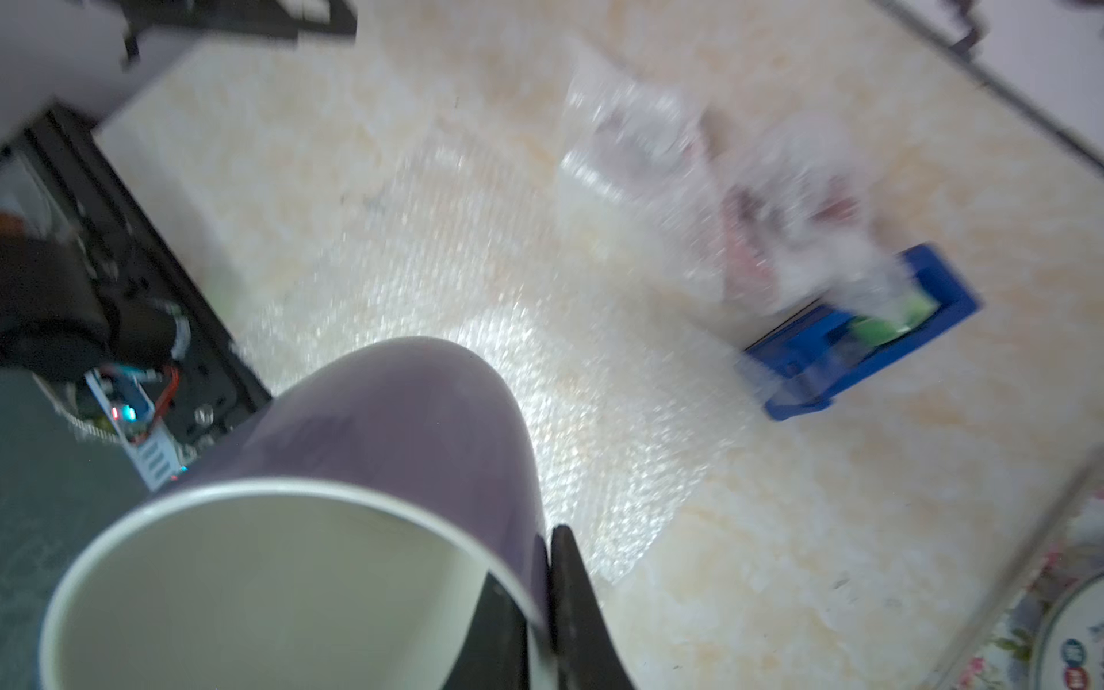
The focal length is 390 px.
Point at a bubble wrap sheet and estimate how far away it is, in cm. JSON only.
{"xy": [446, 260], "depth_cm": 38.7}
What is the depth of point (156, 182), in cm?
42.5
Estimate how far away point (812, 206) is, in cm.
28.1
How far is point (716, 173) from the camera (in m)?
0.289
